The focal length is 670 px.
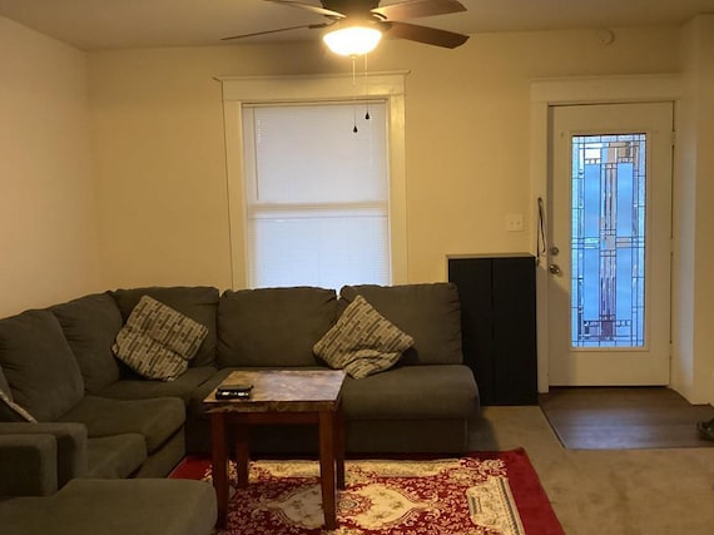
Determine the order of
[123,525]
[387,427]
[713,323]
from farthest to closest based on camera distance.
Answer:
[713,323] > [387,427] > [123,525]

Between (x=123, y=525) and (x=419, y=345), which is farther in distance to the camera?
(x=419, y=345)

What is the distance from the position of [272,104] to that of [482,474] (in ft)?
9.44

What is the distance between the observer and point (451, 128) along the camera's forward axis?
15.4ft

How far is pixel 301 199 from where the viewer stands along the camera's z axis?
4844mm

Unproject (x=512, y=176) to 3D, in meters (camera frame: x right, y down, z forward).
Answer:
(1.09, -0.64, 4.70)

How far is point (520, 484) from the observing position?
3281 mm

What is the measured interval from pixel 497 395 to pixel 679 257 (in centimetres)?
157

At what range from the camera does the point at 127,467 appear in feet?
9.38

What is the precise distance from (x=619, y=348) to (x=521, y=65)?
6.96 ft

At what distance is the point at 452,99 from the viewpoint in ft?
15.3

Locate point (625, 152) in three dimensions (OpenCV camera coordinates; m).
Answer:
(1.88, -0.80, 4.67)

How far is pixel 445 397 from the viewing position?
11.6 feet

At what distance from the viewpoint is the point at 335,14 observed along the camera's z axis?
292 centimetres

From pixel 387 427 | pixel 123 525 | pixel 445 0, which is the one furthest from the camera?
pixel 387 427

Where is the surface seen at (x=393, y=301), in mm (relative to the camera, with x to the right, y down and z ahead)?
(233, 213, 4236)

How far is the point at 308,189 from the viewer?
4.83 m

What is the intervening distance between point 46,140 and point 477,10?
2808 mm

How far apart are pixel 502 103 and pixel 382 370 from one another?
2.09 metres

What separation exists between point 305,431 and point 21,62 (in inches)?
108

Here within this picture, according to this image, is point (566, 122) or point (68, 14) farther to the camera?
point (566, 122)

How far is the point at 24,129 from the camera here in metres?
4.00

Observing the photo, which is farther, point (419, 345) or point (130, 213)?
point (130, 213)
